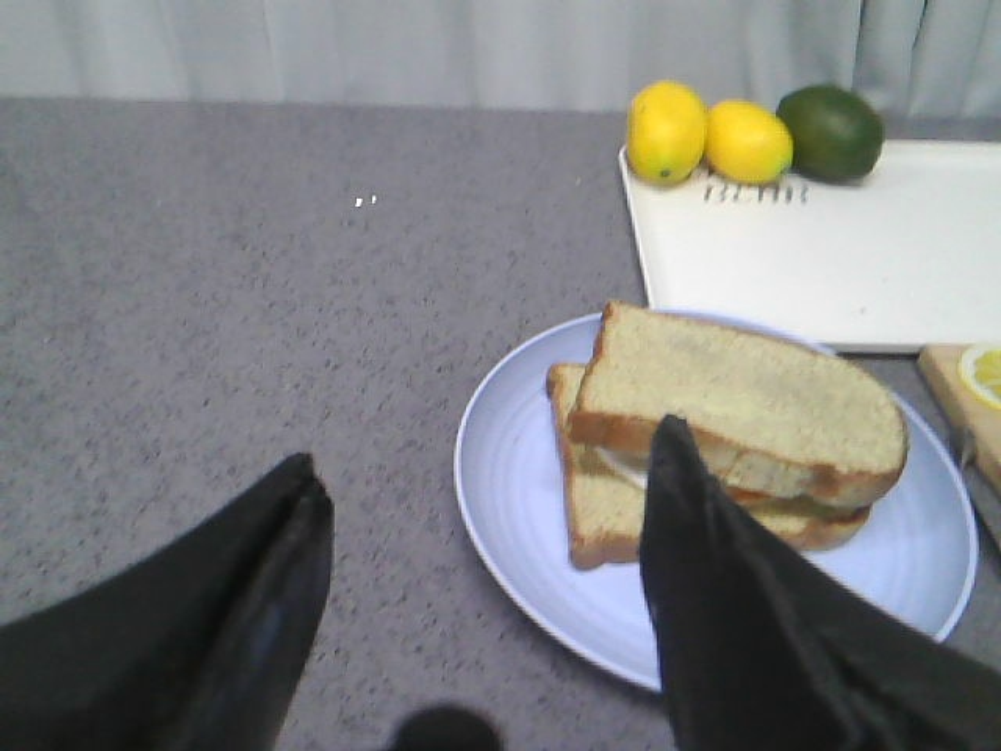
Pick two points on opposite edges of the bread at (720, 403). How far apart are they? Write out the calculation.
Actual size ≈ 14.0 cm
Edges: (587, 369), (907, 452)
Size in the image = √((907 − 587)² + (452 − 369)²) = 331 px
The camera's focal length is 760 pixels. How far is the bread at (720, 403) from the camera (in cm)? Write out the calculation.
Distance from the camera = focal length × actual size ÷ size in the image = 760 × 14.0 ÷ 331 = 32.1 cm
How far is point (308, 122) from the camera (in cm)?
68.4
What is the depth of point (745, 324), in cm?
42.9
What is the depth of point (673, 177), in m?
0.58
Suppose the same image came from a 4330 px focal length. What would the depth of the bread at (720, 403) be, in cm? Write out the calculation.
Distance from the camera = focal length × actual size ÷ size in the image = 4330 × 14.0 ÷ 331 = 183.1 cm
